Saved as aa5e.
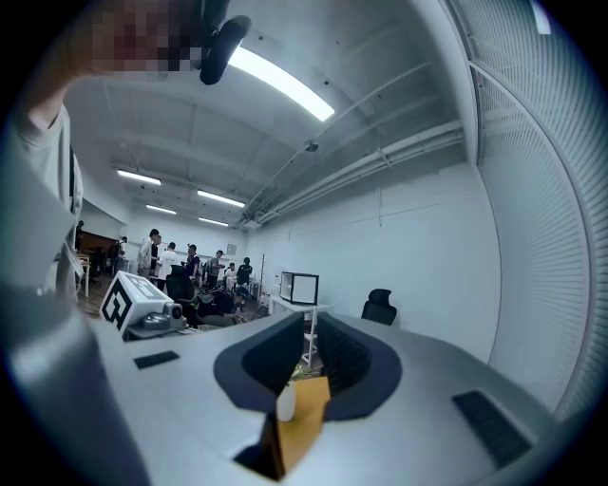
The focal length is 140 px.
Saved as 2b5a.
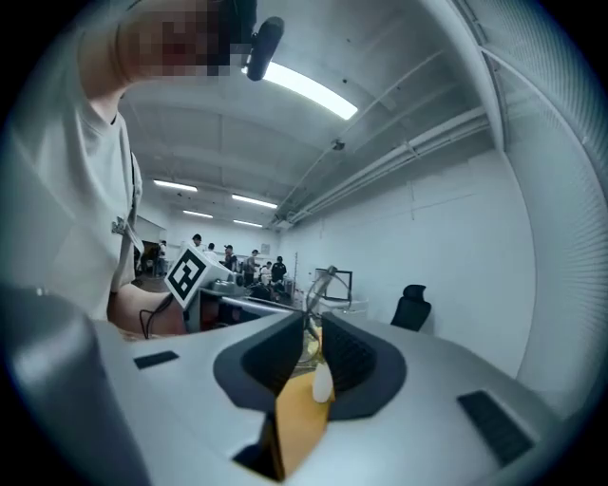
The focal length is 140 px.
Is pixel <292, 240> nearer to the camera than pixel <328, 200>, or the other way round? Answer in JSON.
{"estimate": "pixel <328, 200>"}
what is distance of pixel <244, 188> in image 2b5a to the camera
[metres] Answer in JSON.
{"estimate_m": 4.38}
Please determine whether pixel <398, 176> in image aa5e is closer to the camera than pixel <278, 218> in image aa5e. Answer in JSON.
{"estimate": true}
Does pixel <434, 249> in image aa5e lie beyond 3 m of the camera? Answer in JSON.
{"estimate": false}
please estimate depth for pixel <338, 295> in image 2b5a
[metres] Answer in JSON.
{"estimate_m": 2.07}
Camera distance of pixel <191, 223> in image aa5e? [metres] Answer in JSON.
{"estimate_m": 4.83}
